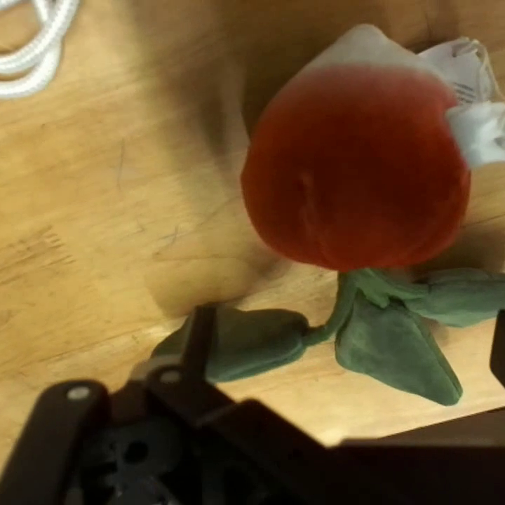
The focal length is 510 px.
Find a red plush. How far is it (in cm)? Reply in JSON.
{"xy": [356, 174], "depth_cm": 14.4}
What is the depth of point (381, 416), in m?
0.335
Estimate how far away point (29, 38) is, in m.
0.182
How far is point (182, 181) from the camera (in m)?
0.220
